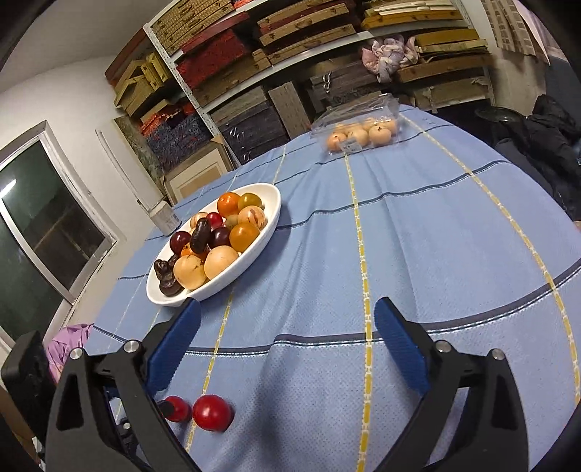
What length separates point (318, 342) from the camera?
160mm

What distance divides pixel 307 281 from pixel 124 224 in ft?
5.180

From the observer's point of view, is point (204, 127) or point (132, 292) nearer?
point (132, 292)

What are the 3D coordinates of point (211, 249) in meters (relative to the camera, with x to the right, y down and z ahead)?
(-0.101, 0.014, 0.285)

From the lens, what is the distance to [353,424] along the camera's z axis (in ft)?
0.327

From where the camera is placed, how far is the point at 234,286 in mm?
258

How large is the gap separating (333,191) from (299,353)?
227mm

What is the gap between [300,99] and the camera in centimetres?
116.0

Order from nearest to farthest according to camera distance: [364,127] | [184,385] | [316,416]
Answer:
[316,416] → [184,385] → [364,127]

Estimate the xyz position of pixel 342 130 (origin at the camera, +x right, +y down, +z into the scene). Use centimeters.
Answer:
(11.2, -21.8, 40.0)

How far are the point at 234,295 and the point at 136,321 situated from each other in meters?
0.233

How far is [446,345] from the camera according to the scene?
0.062 metres

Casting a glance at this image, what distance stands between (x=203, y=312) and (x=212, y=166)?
1322 millimetres

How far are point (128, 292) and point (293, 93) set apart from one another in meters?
1.292

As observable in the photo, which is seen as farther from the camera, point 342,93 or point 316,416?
point 342,93

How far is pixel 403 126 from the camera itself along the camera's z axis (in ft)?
1.170

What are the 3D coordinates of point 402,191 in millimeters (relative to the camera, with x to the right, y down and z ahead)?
(137, -56, 235)

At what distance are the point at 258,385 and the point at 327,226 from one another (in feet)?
0.606

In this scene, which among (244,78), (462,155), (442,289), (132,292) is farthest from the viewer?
(244,78)

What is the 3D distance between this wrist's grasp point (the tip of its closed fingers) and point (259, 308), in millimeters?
96

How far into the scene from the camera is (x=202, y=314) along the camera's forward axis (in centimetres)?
24.8

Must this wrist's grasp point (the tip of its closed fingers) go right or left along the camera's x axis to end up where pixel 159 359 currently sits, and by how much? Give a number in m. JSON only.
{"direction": "left", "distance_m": 0.049}

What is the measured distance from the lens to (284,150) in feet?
1.895

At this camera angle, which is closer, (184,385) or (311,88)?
(184,385)

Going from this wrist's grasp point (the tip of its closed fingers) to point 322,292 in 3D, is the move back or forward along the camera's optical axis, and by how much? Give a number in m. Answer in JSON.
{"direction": "forward", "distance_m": 0.065}

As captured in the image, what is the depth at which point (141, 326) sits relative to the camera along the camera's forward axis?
292mm

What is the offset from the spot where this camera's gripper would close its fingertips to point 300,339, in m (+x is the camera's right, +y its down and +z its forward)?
(0.010, 0.044, 0.037)
